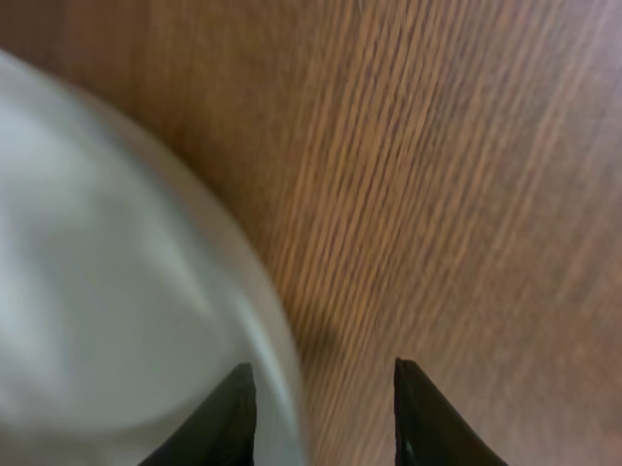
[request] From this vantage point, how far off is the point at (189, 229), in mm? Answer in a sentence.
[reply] The camera is separated from the point at (189, 229) by 126 mm.
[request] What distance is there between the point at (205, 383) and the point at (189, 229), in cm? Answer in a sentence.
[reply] A string stretched from the point at (205, 383) to the point at (189, 229) would measure 5.4 cm.
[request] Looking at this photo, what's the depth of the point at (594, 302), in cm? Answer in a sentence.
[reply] In camera coordinates, the point at (594, 302) has a depth of 11.3 cm.
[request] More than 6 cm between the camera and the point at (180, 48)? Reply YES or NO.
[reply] YES
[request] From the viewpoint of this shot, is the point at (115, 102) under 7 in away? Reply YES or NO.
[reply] YES
